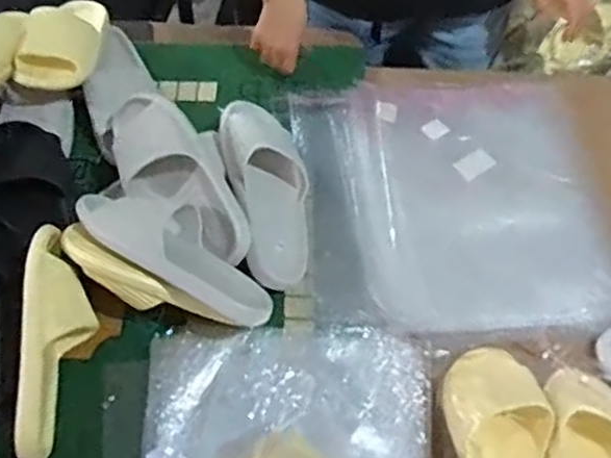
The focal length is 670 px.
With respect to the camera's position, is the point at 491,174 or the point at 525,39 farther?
the point at 525,39

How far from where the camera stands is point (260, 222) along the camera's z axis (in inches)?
32.62

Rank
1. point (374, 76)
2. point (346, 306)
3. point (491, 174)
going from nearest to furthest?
point (346, 306) < point (491, 174) < point (374, 76)

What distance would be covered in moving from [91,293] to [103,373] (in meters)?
0.095

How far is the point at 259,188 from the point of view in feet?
2.753

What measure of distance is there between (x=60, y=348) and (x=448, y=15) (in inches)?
30.19

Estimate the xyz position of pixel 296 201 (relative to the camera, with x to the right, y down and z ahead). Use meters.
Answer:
(-0.012, -0.035, 0.858)

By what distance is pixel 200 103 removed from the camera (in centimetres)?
98.1

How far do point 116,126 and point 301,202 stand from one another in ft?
0.869

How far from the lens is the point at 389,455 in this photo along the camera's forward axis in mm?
731

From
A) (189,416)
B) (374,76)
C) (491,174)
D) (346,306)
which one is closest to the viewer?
(189,416)

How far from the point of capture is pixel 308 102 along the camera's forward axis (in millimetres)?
972

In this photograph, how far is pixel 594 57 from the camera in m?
1.172

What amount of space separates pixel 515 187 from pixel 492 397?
0.312 m

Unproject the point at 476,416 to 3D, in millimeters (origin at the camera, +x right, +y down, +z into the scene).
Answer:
(176, 195, 707)

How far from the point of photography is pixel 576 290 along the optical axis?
85.0 cm

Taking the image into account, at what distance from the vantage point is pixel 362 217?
87.5cm

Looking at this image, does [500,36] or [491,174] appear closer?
[491,174]

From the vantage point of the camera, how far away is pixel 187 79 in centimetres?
100.4

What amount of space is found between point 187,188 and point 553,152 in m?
0.512

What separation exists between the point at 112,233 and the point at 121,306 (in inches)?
4.19

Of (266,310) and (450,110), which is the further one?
(450,110)

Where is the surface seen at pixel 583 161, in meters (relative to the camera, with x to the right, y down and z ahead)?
(0.396, -0.096, 0.991)
